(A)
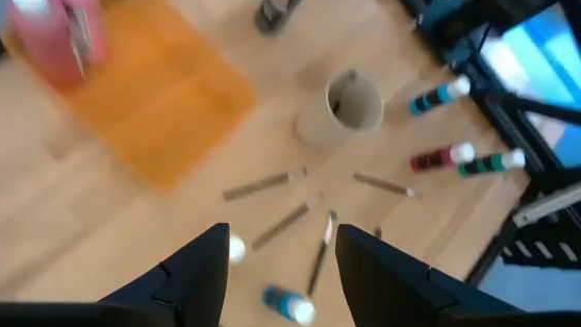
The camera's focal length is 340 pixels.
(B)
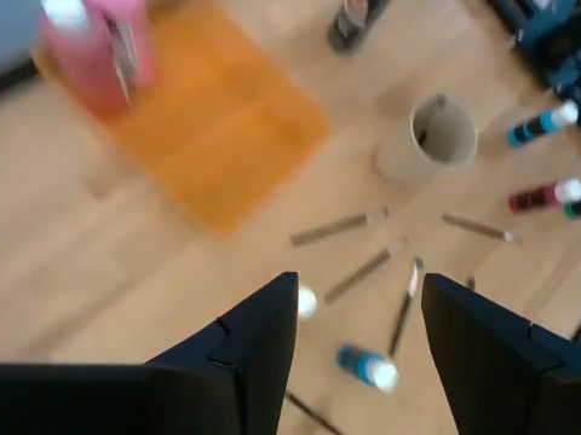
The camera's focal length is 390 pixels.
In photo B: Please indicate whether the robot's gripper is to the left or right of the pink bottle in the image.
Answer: right
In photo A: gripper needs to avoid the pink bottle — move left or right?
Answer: right
